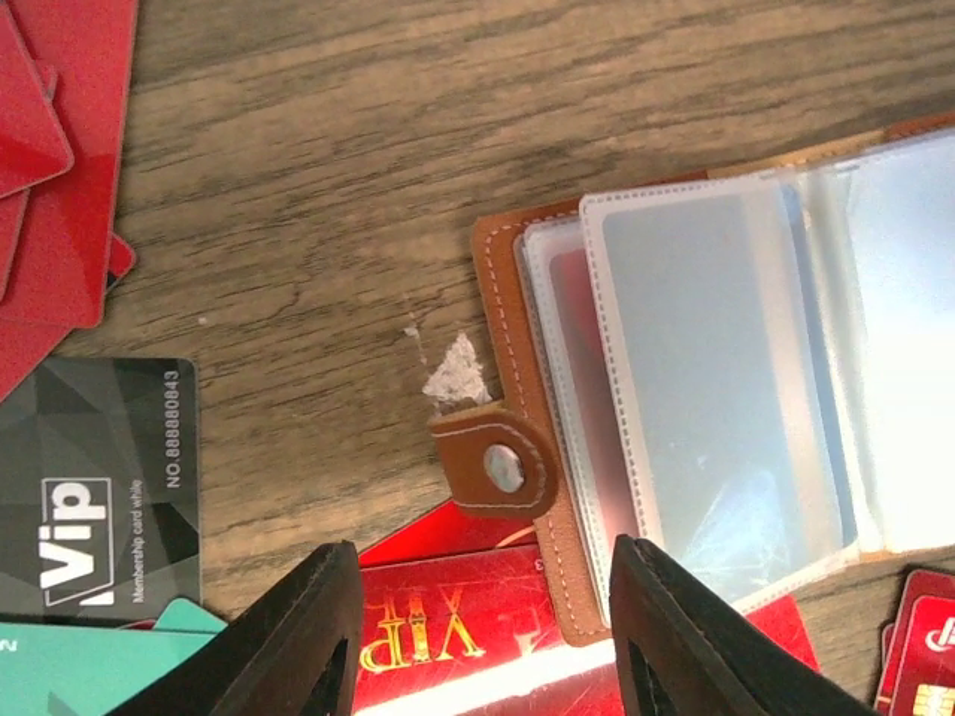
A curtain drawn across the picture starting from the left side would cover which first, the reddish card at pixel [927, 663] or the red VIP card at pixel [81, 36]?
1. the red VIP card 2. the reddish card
1.
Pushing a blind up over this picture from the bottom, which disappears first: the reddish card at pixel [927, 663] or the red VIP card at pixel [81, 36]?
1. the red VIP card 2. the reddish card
2.
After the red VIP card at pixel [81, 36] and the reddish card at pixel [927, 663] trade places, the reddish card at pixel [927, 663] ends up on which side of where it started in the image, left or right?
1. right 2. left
2.
